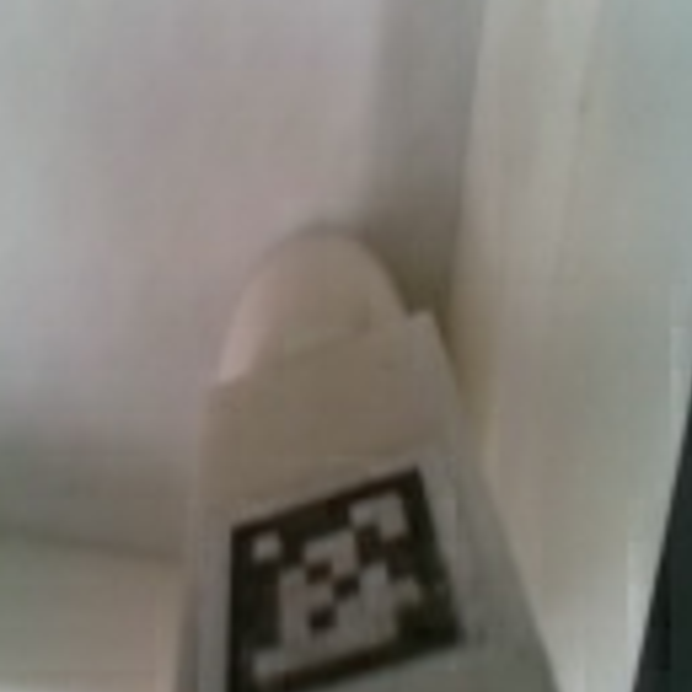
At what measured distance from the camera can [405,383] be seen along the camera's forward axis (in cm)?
10.5

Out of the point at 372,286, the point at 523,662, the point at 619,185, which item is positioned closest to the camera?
the point at 523,662

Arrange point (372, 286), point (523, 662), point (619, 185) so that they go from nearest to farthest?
1. point (523, 662)
2. point (619, 185)
3. point (372, 286)

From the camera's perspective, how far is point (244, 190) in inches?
5.34

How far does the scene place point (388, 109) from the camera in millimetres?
136

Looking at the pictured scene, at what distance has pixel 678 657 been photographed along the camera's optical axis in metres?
0.162

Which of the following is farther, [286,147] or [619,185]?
[286,147]

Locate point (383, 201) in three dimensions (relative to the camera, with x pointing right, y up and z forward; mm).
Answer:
(6, 13, 138)

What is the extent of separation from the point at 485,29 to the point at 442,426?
0.049m

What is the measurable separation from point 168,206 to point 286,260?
0.77 inches

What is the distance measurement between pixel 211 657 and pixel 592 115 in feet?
0.209

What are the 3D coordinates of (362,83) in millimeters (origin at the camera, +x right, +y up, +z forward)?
(2, 23, 134)

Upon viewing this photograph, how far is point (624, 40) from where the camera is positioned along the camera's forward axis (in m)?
0.109

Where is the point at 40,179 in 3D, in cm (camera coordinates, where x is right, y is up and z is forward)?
(-4.8, 1.5, 13.2)

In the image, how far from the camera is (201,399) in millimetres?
141

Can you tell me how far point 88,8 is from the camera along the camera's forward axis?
0.128 meters

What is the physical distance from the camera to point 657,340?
117 mm

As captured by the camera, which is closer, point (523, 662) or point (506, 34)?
point (523, 662)

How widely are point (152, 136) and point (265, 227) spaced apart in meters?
0.020

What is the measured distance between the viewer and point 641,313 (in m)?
0.116

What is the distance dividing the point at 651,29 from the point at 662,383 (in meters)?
0.027

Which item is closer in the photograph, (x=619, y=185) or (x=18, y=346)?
(x=619, y=185)
